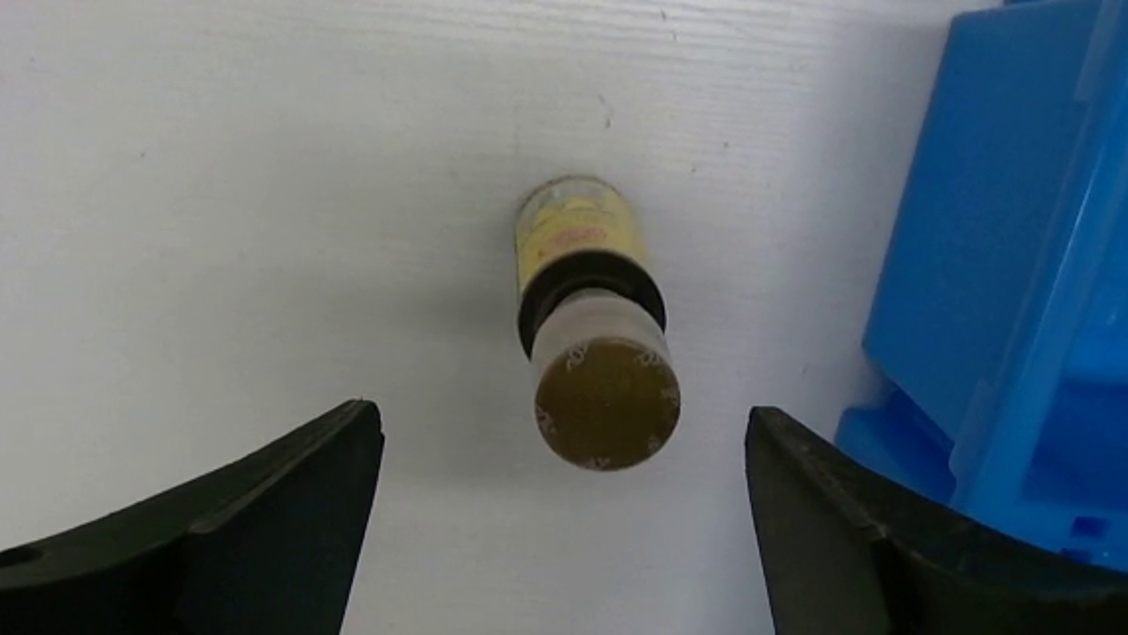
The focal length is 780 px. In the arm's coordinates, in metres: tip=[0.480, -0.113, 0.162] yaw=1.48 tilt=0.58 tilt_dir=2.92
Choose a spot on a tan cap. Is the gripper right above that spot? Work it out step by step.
Tan cap: at (608, 395)
Where the gripper would land: (558, 421)
Offset right in the image ≈ 0.009 m
Offset up in the image ≈ 0.007 m
Image right, in the arm's axes = (cos(yaw), sin(yaw)) = (cos(1.48), sin(1.48)) = (0.091, 0.996)
Image up, in the arm's axes = (-sin(yaw), cos(yaw)) = (-0.996, 0.091)
Move = offset right × image right + offset up × image up = 0.009 × (0.091, 0.996) + 0.007 × (-0.996, 0.091) = (-0.006, 0.010) m
New position = tip + move = (0.480, -0.113) + (-0.006, 0.010) = (0.474, -0.103) m
Length of the move = √((-0.006)² + 0.010²) = 0.012 m
Lined up (within 0.02 m)? 0.012 < 0.02, so yes
